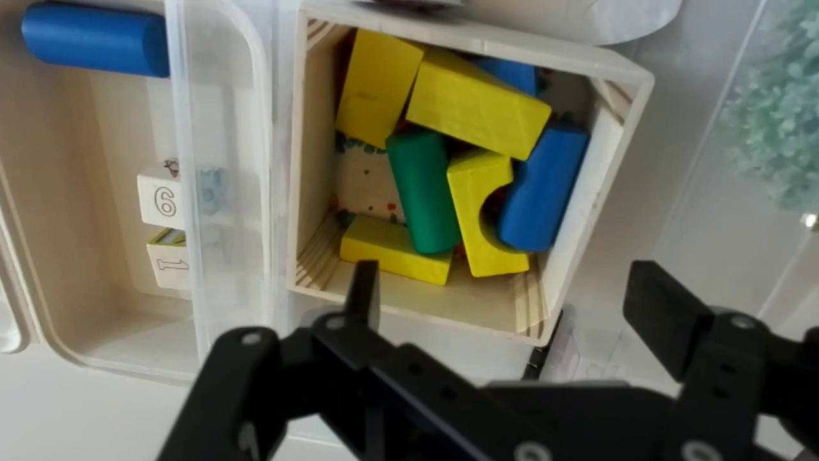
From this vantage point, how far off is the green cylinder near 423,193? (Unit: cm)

Somewhere near 23.0cm.

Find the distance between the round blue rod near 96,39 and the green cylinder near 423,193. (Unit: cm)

I get 17.2cm.

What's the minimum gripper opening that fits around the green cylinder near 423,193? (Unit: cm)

2.5cm, roughly.

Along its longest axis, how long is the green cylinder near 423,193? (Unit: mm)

I'd guess 64mm.

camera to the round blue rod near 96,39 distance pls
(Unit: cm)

Approximately 22.4cm.

